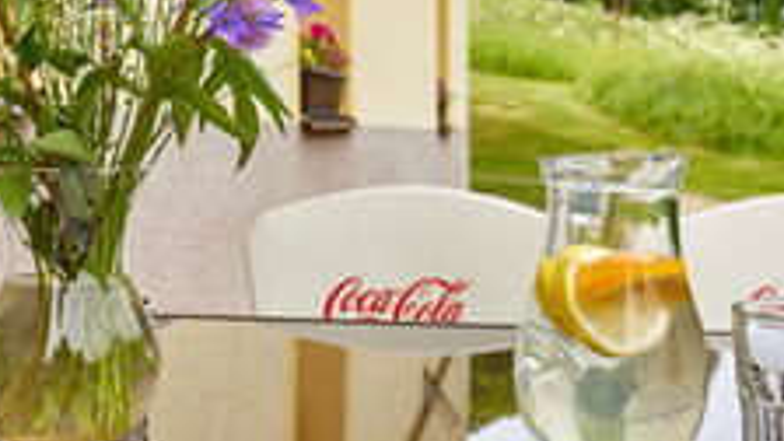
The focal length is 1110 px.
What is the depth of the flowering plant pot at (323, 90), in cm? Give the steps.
Endpoints: (323, 67), (323, 121)
Real size ≈ 15.7 cm
Size in pixels = 121 - 67 = 54 px
Depth = focal length * real size / size in pixels = 1110 * 15.7 / 54 = 322.7 cm
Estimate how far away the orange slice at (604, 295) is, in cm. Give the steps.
Endpoints: (534, 299), (692, 299)
Real size ≈ 8.6 cm
Size in pixels = 692 - 534 = 158 px
Depth = focal length * real size / size in pixels = 1110 * 8.6 / 158 = 60.4 cm
